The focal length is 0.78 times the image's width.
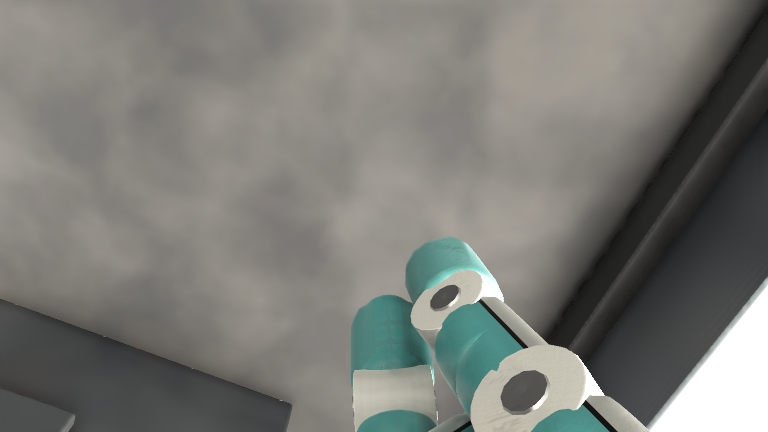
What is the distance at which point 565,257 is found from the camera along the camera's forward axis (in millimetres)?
253

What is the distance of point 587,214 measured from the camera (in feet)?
0.802

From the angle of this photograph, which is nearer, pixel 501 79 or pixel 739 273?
pixel 739 273

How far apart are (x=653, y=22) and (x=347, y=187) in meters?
0.128

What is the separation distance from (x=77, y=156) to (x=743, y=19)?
0.256 metres

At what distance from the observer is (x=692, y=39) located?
0.216m

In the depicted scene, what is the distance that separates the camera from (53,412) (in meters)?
0.226

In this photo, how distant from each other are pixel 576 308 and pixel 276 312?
13.0 centimetres

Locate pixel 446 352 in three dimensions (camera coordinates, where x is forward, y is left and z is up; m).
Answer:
(0.103, -0.011, -0.023)

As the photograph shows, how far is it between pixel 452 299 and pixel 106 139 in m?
0.183

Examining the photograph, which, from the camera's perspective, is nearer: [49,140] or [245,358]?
[49,140]

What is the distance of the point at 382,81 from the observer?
22.6 cm

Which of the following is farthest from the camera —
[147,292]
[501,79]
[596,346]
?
[147,292]

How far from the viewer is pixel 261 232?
0.253 meters

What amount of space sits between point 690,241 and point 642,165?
36 millimetres

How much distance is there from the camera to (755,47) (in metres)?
0.208

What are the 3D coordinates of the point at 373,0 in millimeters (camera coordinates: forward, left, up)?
(214, 4, 77)

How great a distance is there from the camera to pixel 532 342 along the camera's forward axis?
0.092 m

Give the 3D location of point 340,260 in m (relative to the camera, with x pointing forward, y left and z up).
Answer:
(0.257, 0.019, -0.019)

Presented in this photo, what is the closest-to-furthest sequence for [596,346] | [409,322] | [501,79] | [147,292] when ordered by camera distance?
[409,322] < [501,79] < [596,346] < [147,292]

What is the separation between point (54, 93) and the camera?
0.233 metres

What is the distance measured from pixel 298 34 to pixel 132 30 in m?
0.061

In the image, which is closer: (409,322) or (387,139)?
(409,322)
